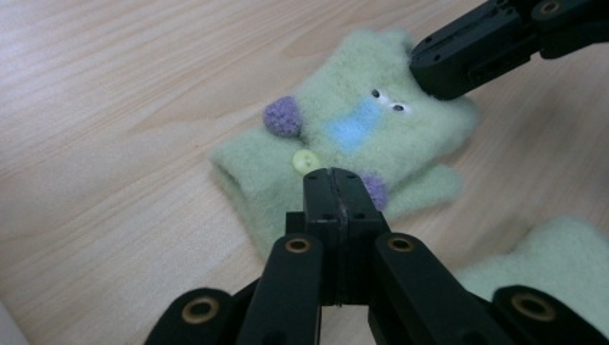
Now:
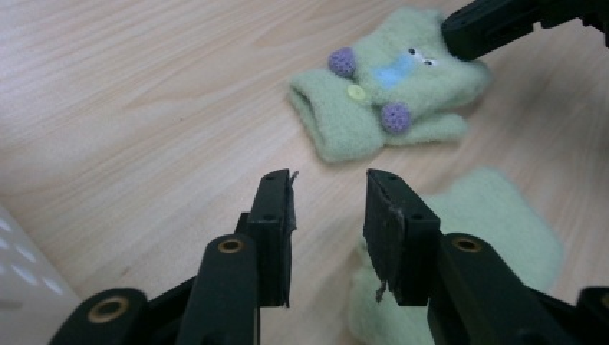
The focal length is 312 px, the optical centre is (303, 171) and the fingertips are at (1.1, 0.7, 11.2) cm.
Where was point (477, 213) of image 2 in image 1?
[567, 281]
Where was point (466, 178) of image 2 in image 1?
[548, 233]
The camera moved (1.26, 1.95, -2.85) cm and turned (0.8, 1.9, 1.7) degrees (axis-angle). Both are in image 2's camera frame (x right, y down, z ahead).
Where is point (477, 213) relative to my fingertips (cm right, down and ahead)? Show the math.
In image 1: (567, 281)
Lens distortion: small
With the camera's turn undone = (567, 281) rotated by (-0.8, -1.9, -1.7) degrees = (554, 275)
Parallax in x = 554 - 477 = 77 px
Pixels from centre = 554 - 303 = 251 px
Depth = (focal length · move right - pixels from centre · move ahead) / parallax = (312 · 1.26 - 251 · (-2.85)) / 77 = (393.12 - (-715.35)) / 77 = 1108.47 / 77 = 14.4 cm
Right of the camera = (x - centre x) · depth / focal length = (477 - 303) · 14.4 / 312 = 8.0 cm
Down from the camera = (y - centre y) · depth / focal length = (213 - 171) · 14.4 / 312 = 1.9 cm
Offset = (right, down, depth) - fingertips = (8.0, 1.9, 14.4) - (1.1, 0.7, 11.2) = (6.9, 1.2, 3.2) cm
Is that point where the fingertips would close? no
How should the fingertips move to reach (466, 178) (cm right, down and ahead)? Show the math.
In image 1: (548, 233)
Lens distortion: small
With the camera's turn undone = (548, 233) rotated by (-0.8, -1.9, -1.7) degrees = (534, 229)
Parallax in x = 534 - 466 = 68 px
Pixels from centre = 534 - 303 = 231 px
Depth = (focal length · move right - pixels from centre · move ahead) / parallax = (312 · 1.26 - 231 · (-2.85)) / 68 = (393.12 - (-658.35)) / 68 = 1051.47 / 68 = 15.5 cm
Right of the camera = (x - centre x) · depth / focal length = (466 - 303) · 15.5 / 312 = 8.1 cm
Down from the camera = (y - centre y) · depth / focal length = (178 - 171) · 15.5 / 312 = 0.3 cm
Offset = (right, down, depth) - fingertips = (8.1, 0.3, 15.5) - (1.1, 0.7, 11.2) = (7.0, -0.4, 4.3) cm
Is that point where the fingertips would close? no
